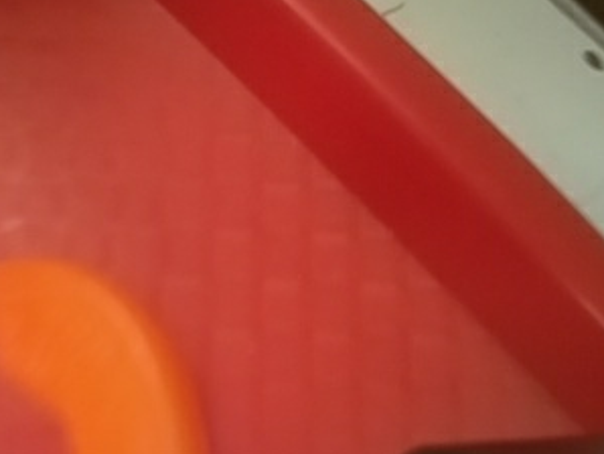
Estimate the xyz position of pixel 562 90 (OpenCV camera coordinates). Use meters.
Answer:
(0.049, -0.026, 0.141)

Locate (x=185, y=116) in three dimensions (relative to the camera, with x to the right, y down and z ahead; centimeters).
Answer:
(-1.9, -1.9, 11.4)

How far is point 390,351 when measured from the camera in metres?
0.112

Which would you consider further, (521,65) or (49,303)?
(521,65)

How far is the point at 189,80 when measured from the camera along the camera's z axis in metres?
0.116

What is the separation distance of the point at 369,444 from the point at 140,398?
3.7 centimetres

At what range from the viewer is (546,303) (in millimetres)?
111

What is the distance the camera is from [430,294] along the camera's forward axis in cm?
11.7

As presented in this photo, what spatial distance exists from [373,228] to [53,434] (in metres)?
0.062

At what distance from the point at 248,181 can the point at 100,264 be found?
28 mm

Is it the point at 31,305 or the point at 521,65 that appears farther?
the point at 521,65

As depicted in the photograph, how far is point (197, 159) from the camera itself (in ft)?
0.369

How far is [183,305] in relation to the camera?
105mm

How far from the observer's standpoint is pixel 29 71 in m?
0.109

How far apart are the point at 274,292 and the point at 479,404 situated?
0.038 metres

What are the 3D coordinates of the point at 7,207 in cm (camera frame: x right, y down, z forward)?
(-4.7, -0.4, 10.2)

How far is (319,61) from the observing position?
0.358 feet

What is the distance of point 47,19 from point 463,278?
0.082m

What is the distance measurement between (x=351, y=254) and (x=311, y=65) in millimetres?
31

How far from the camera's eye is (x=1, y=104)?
10.6 centimetres
